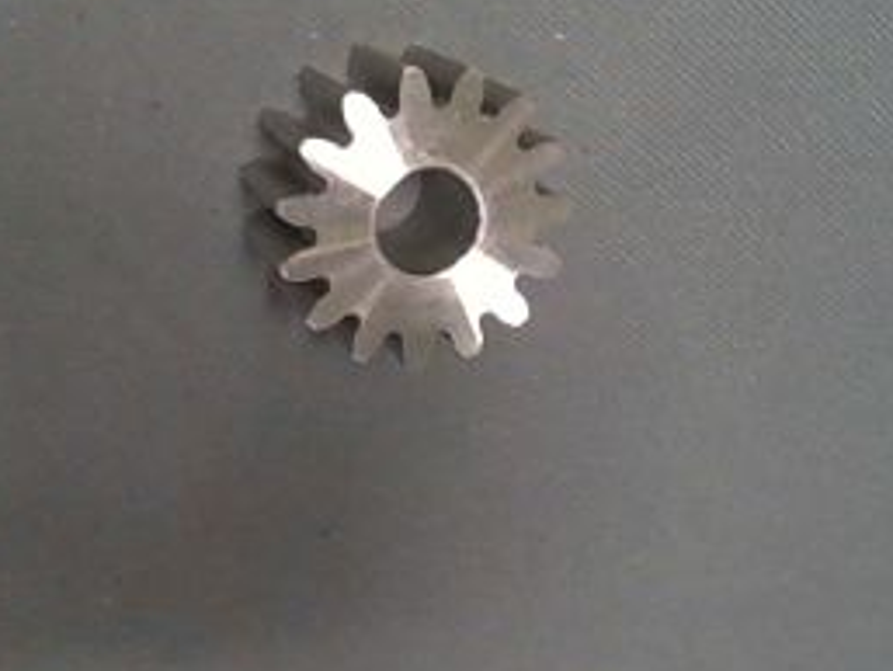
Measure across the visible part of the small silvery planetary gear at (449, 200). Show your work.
True size ≈ 3.8 cm
Edges: (280, 216), (550, 192)
Size in pixels = sqrt((550 - 280)^2 + (216 - 192)^2) = 271 px
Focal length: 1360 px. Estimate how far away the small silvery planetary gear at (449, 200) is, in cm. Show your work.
Depth = focal length * true size / size in pixels = 1360 * 3.8 / 271 = 19.1 cm
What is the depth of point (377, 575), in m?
0.23
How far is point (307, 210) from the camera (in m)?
0.18
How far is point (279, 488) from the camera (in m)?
0.22
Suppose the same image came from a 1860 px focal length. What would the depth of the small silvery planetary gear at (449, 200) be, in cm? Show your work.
Depth = focal length * true size / size in pixels = 1860 * 3.8 / 271 = 26.1 cm
